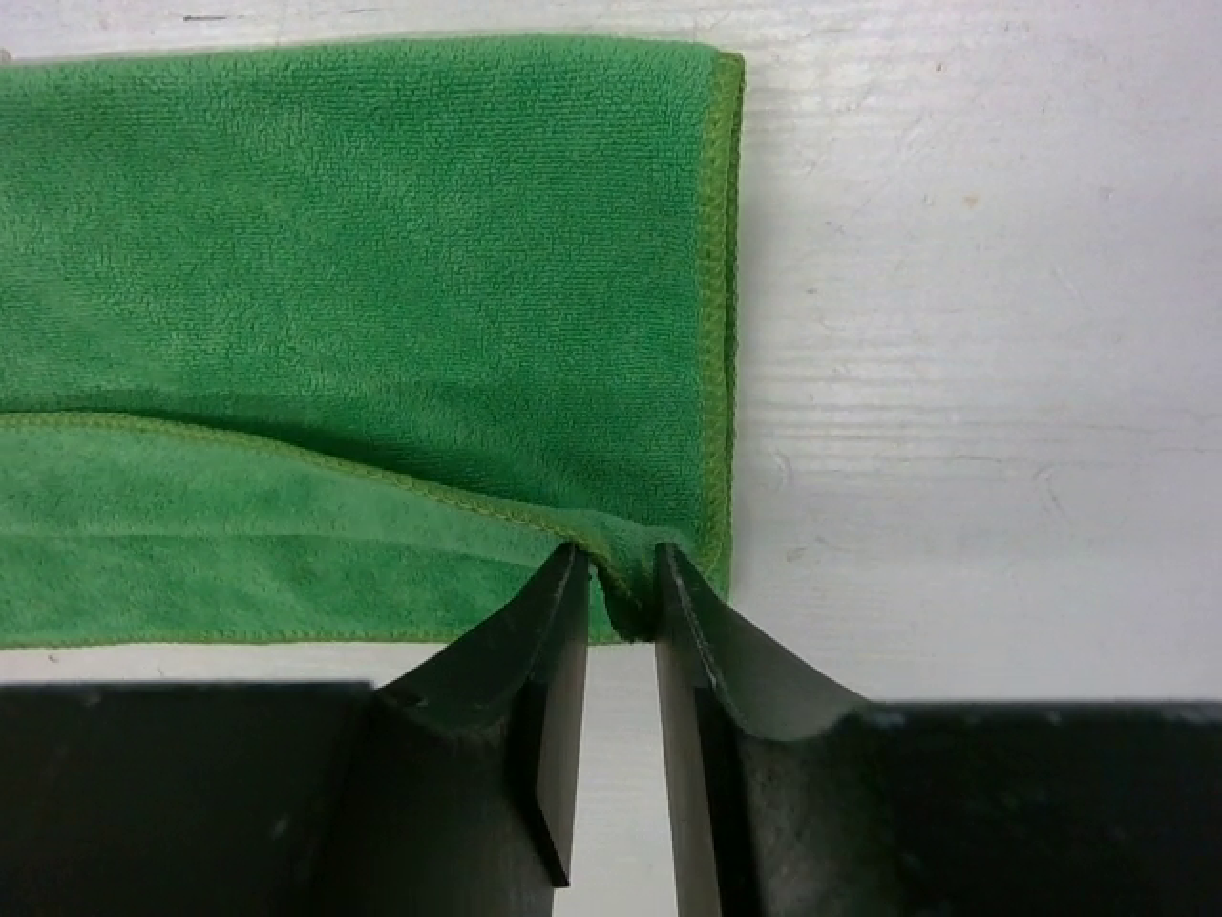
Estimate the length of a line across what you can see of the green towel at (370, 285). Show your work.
True size ~ 14.4 cm
Endpoints: (368, 44), (374, 638)
Size in the image = sqrt((374 - 368)**2 + (638 - 44)**2) = 594 px
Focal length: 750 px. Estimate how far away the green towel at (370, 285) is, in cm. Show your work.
Distance from the camera = focal length * true size / size in the image = 750 * 14.4 / 594 = 18.2 cm
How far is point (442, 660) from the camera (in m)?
0.088
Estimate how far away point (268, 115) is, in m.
0.156
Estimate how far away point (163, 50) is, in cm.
16.2
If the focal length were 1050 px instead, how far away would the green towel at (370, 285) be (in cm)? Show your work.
Distance from the camera = focal length * true size / size in the image = 1050 * 14.4 / 594 = 25.5 cm
